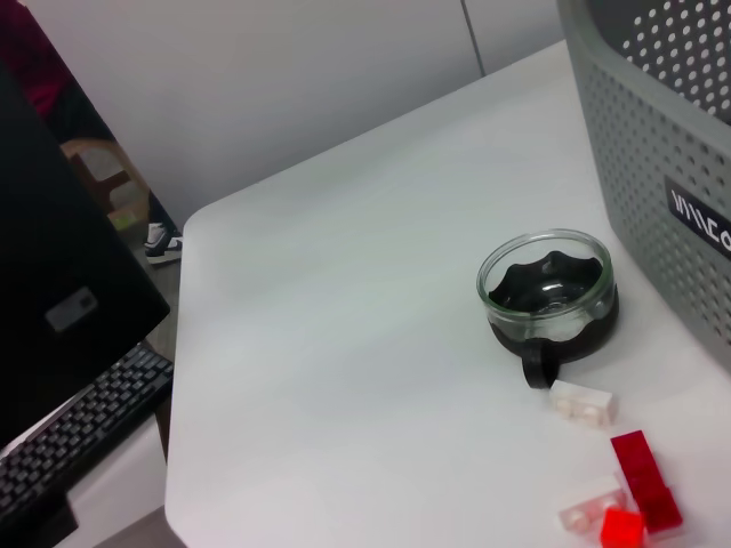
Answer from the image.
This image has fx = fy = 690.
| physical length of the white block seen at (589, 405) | 3 centimeters. |
